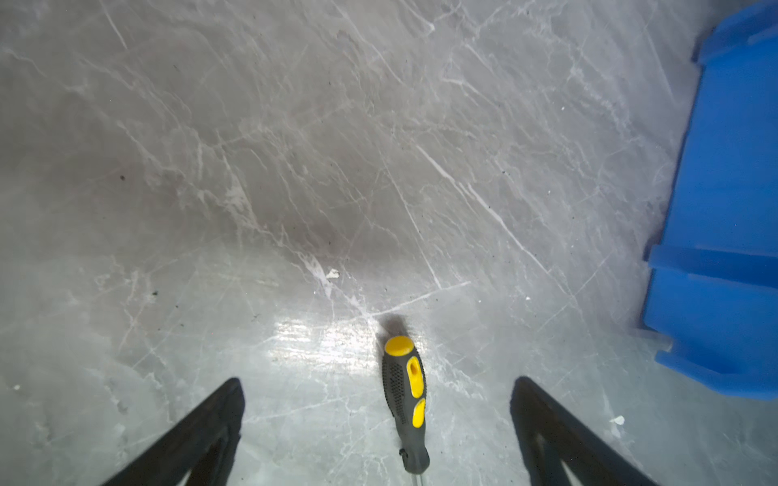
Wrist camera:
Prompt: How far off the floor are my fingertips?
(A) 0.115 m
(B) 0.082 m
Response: B

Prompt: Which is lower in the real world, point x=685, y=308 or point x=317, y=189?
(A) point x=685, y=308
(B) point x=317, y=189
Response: B

